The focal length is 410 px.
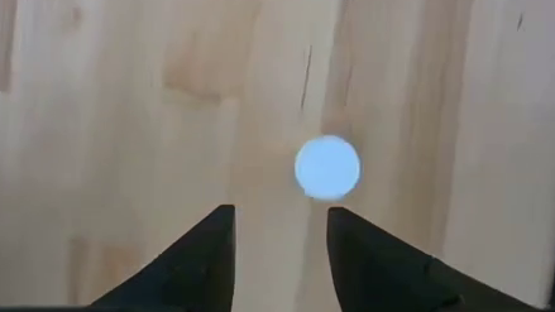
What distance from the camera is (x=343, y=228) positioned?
9.3 cm

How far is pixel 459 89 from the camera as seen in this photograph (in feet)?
0.75

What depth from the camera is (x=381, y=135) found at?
0.747 feet

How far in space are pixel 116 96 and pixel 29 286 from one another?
0.403 ft

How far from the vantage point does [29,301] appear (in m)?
0.23

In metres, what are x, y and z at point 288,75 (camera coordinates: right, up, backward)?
(0.006, 0.044, -0.223)

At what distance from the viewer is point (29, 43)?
21.5cm

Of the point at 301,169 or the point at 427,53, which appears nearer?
the point at 301,169

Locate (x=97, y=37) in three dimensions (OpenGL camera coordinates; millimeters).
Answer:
(-99, 65, -216)

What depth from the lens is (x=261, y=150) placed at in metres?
0.23

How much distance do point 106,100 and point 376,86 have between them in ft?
0.48

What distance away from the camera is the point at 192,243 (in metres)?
0.08

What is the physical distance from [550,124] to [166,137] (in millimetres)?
209

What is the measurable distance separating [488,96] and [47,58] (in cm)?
24.2

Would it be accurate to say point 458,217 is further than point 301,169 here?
Yes

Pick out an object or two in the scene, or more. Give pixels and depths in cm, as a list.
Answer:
- round white cap [328,167]: 17.1 cm

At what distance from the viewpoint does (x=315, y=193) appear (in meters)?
0.17
